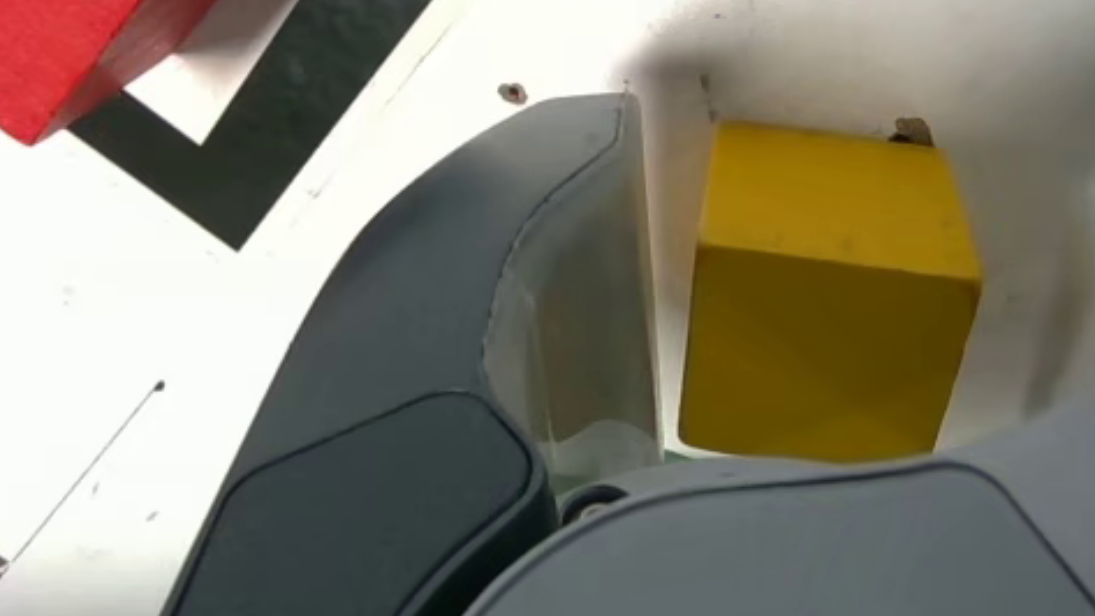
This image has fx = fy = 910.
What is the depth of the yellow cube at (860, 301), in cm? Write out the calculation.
Actual size: about 3.9 cm
Endpoints: (693, 283), (976, 314)
Apparent size = sqrt((976 - 693)^2 + (314 - 283)^2) = 285 px
Depth = focal length * actual size / apparent size = 910 * 3.9 / 285 = 12.5 cm
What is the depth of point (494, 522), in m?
0.065
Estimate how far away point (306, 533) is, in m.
0.065
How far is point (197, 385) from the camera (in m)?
0.217
